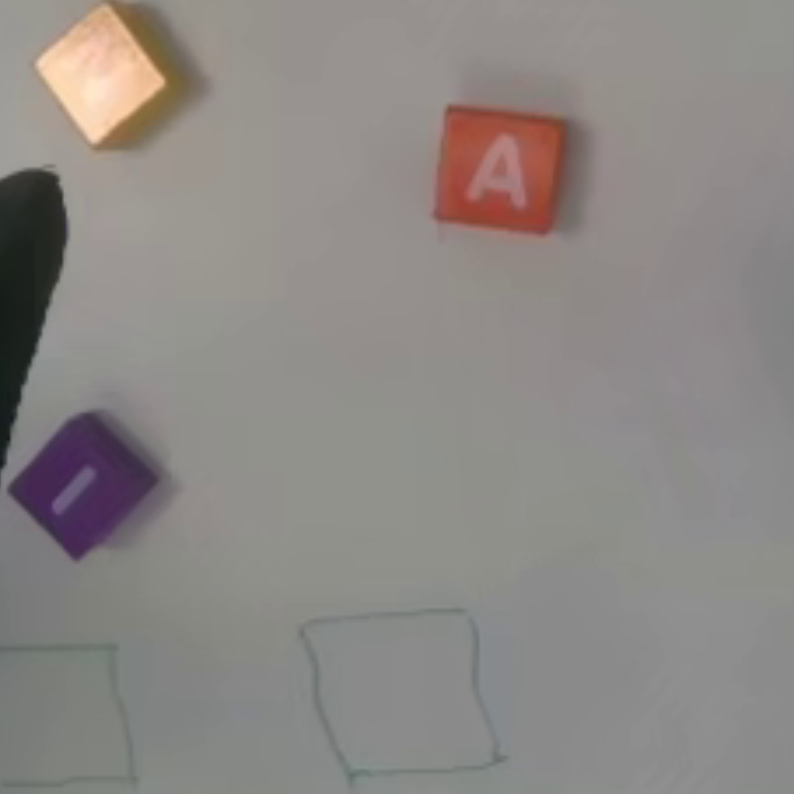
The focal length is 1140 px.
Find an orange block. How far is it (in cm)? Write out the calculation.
Pixel: (505, 148)
Endpoints: (443, 163), (557, 177)
Size in the image = √((557 - 443)² + (177 - 163)²) = 115 px
Real size ≈ 2.9 cm
Depth = focal length × real size / size in the image = 1140 × 2.9 / 115 = 28.7 cm
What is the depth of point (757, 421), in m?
0.298
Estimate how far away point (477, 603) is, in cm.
31.6
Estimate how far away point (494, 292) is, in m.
0.308
